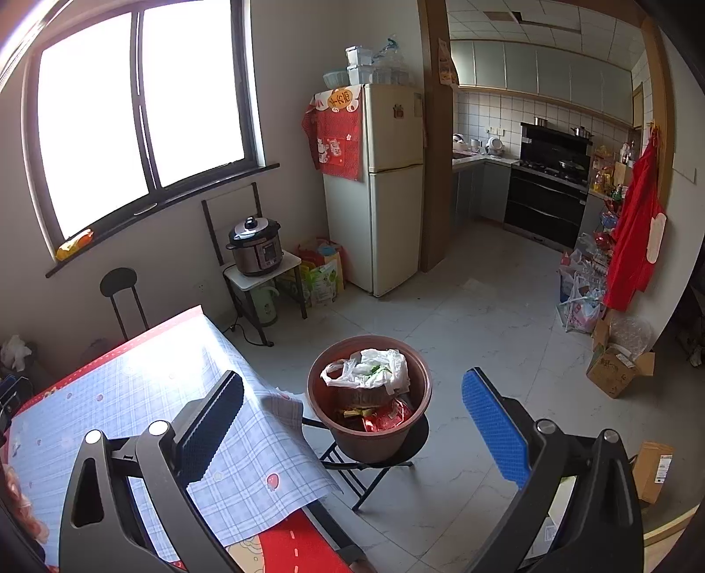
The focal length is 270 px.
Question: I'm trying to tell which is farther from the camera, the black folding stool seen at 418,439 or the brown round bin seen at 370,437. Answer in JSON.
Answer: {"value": "black folding stool"}

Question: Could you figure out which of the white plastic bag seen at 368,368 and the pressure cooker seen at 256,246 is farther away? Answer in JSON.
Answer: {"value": "pressure cooker"}

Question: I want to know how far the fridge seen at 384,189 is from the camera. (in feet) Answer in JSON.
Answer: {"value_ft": 4.7}

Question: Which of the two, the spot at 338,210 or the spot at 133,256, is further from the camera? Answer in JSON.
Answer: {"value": "spot at 338,210"}

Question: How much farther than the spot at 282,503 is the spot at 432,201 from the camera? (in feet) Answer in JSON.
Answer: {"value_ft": 4.9}

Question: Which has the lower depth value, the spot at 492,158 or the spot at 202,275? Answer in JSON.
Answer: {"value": "spot at 202,275"}

